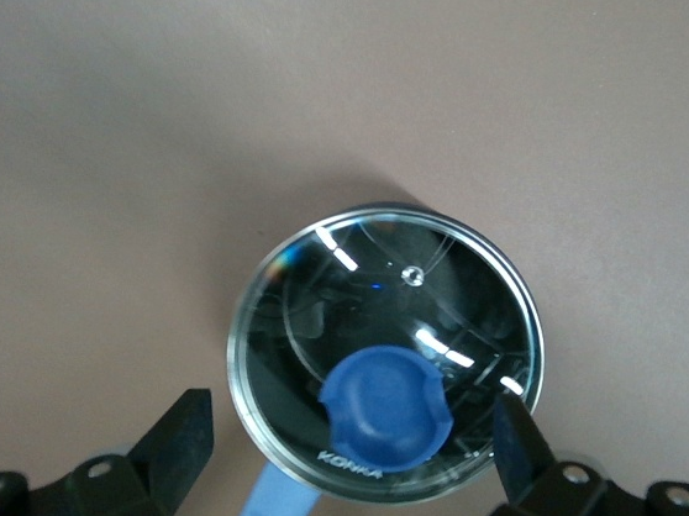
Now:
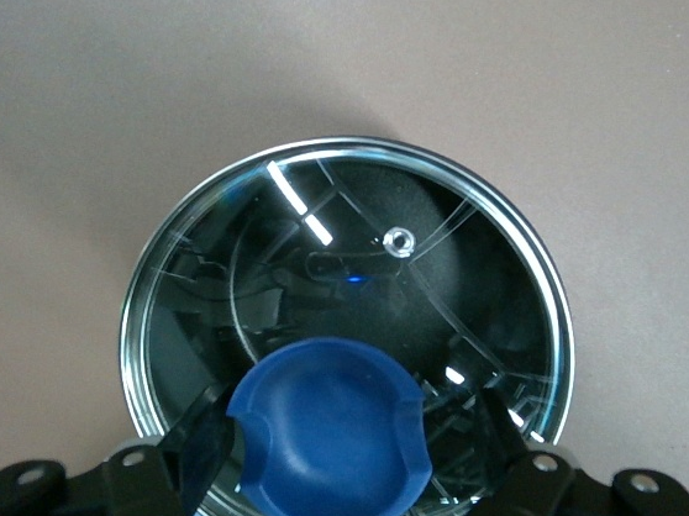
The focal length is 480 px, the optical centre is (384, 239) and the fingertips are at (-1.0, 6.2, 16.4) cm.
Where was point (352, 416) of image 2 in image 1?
[398, 395]
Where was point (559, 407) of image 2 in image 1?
[538, 372]
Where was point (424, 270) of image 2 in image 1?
[431, 284]
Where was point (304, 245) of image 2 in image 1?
[337, 270]
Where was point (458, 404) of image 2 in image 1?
[470, 382]
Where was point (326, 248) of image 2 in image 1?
[354, 271]
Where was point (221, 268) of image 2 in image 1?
[275, 297]
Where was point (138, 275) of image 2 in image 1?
[238, 319]
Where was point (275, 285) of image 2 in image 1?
[320, 299]
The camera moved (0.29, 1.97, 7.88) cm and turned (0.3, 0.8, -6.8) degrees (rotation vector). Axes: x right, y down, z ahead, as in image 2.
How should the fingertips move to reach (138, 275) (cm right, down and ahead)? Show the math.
In image 1: (238, 319)
Lens distortion: small
Without the rotation = (238, 319) rotated by (-0.3, -0.8, 6.8) degrees = (222, 304)
Parallax in x = 222 − 138 = 84 px
Pixels from centre = 222 − 384 = -162 px
Depth = (focal length × move right − pixels from centre × move ahead) / parallax = (480 × 0.29 − (-162) × 7.88) / 84 = (139.2 − (-1276.56)) / 84 = 1415.76 / 84 = 16.9 cm
Right of the camera = (x − centre x) × depth / focal length = (138 − 384) × 16.9 / 480 = -8.7 cm
Down from the camera = (y − centre y) × depth / focal length = (275 − 239) × 16.9 / 480 = 1.3 cm
Offset = (right, down, depth) − fingertips = (-8.7, 1.3, 16.9) − (-1.0, 6.2, 16.4) = (-7.7, -4.9, 0.5) cm
If I closed now, would that point be between the fingertips? no
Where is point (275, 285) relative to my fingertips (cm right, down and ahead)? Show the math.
In image 1: (320, 299)
Lens distortion: small
Without the rotation = (320, 299) rotated by (-0.3, -0.8, 6.8) degrees = (306, 293)
Parallax in x = 306 − 275 = 31 px
Pixels from centre = 306 − 384 = -78 px
Depth = (focal length × move right − pixels from centre × move ahead) / parallax = (480 × 0.29 − (-78) × 7.88) / 31 = (139.2 − (-614.64)) / 31 = 753.84 / 31 = 24.3 cm
Right of the camera = (x − centre x) × depth / focal length = (275 − 384) × 24.3 / 480 = -5.5 cm
Down from the camera = (y − centre y) × depth / focal length = (285 − 239) × 24.3 / 480 = 2.3 cm
Offset = (right, down, depth) − fingertips = (-5.5, 2.3, 24.3) − (-1.0, 6.2, 16.4) = (-4.5, -3.9, 7.9) cm
If I closed now, would that point be between the fingertips? no
